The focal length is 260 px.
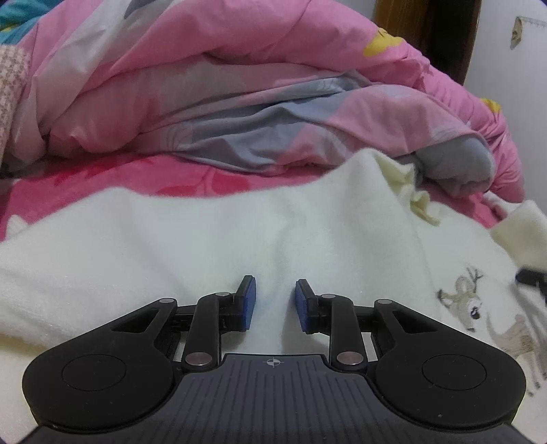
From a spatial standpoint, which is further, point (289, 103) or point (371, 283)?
point (289, 103)

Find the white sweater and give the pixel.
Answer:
(212, 232)

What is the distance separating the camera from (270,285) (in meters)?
0.155

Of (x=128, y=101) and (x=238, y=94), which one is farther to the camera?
(x=238, y=94)

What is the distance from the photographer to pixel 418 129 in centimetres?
31.6

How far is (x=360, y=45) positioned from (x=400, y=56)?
0.098m

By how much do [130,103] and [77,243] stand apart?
0.180 m

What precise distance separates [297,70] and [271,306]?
11.43 inches

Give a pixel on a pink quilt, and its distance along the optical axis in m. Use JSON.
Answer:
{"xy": [239, 68], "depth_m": 0.258}

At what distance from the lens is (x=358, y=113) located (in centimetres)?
30.7

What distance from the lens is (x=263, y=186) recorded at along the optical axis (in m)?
0.291

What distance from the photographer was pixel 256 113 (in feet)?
0.935

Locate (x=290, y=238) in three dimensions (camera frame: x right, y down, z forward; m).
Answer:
(0.012, 0.009, 0.188)

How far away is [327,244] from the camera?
0.611 ft

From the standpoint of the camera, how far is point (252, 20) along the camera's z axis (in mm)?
213

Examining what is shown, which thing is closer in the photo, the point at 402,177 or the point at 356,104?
the point at 402,177

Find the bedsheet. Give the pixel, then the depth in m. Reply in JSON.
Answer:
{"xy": [191, 178], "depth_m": 0.267}

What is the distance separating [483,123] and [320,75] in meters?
0.516

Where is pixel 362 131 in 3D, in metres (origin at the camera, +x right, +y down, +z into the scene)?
(0.117, -0.125, 0.312)

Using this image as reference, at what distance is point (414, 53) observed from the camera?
35.2 cm
